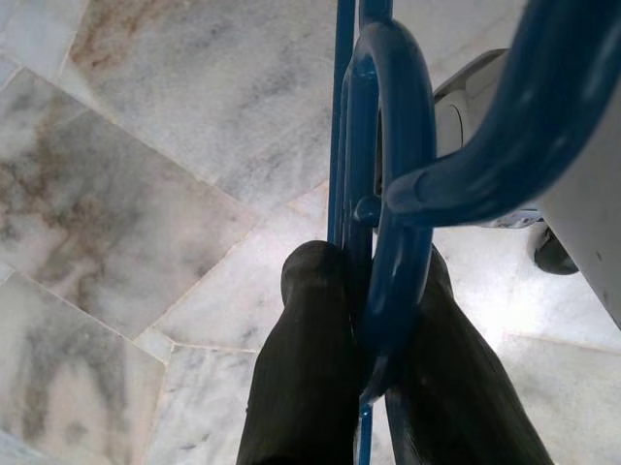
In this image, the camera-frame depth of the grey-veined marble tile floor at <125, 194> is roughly 63.1 centimeters.
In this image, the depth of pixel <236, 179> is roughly 60.8 centimeters.
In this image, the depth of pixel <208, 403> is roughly 68.9 centimeters.
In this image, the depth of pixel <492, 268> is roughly 59.2 centimeters.
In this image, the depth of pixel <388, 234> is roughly 6.3 centimeters.
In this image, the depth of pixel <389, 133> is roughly 6.6 centimeters.
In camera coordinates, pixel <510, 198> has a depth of 5.7 centimeters.
